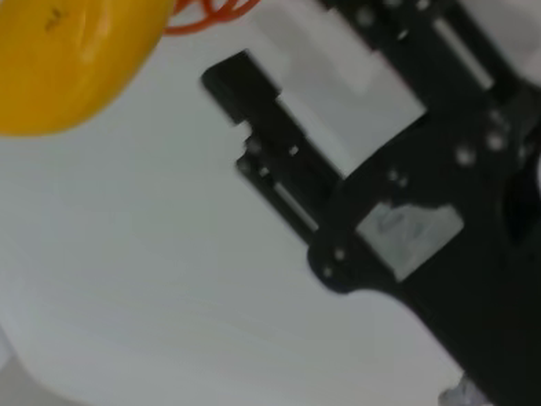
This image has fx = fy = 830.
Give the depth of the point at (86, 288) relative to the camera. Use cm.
49.3
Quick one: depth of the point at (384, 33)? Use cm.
19.4
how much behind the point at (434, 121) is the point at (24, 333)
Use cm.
37.6
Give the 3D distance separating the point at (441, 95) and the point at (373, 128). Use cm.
12.4
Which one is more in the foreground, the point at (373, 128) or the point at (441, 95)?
point at (441, 95)
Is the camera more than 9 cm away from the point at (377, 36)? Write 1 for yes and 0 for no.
1
